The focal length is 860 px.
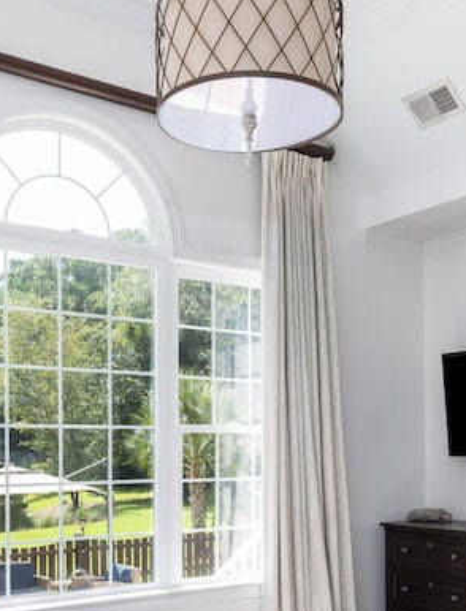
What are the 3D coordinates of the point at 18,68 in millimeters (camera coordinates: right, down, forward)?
(-904, -988, 3672)

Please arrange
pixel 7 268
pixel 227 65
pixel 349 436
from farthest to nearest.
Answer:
pixel 349 436
pixel 7 268
pixel 227 65

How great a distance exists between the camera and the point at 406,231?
16.2 ft

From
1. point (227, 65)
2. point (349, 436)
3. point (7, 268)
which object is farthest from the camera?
point (349, 436)

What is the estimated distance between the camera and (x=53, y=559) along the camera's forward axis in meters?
3.66

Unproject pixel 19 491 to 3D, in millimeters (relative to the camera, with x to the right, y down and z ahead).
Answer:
(-912, 798, 3590)

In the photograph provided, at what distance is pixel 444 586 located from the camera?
4.28 meters

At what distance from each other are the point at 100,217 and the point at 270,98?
1.85m

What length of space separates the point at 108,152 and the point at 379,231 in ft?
5.46

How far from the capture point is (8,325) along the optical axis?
3.65m

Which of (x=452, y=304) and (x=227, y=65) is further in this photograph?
(x=452, y=304)

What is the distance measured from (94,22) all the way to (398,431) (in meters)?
2.72

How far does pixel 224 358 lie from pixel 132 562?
3.68 feet

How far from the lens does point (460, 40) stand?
3835mm

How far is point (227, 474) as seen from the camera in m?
4.31

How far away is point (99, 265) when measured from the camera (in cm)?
398

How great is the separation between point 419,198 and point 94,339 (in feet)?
6.12

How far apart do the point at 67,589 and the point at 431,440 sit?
7.80 ft

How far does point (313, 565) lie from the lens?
4216 millimetres

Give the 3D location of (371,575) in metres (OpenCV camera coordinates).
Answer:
(0.77, 1.50, 4.68)

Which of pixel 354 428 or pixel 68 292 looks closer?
pixel 68 292

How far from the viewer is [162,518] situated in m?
4.01
